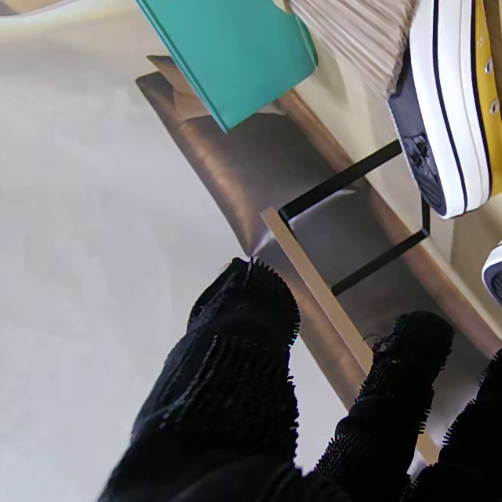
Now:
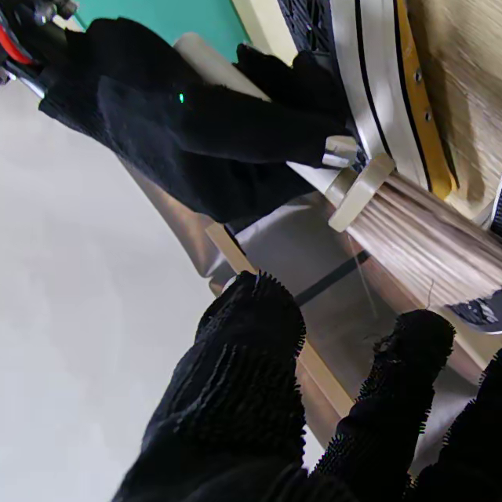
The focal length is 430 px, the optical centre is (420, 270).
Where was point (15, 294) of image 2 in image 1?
[76, 266]
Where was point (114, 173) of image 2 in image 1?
[168, 153]
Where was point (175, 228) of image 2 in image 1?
[224, 208]
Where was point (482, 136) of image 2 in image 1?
out of view
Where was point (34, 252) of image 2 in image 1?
[93, 227]
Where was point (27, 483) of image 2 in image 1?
[84, 444]
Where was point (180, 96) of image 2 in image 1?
moved
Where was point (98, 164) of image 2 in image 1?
[154, 143]
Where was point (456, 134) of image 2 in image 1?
out of view
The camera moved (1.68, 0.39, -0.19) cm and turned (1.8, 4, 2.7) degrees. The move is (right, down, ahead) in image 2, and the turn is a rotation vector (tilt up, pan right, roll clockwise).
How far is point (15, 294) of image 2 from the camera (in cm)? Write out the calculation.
Same point in image 1: (76, 266)
Lens distortion: too large to triangulate
Depth: about 57.5 cm
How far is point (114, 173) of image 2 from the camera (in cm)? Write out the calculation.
Same point in image 1: (168, 153)
Lens distortion: small
Without the rotation = (168, 153) rotated by (-1.8, -4, -2.7) degrees = (123, 176)
Shift in x = 123 - 114 = 9 px, too small to triangulate
Depth: about 67.0 cm
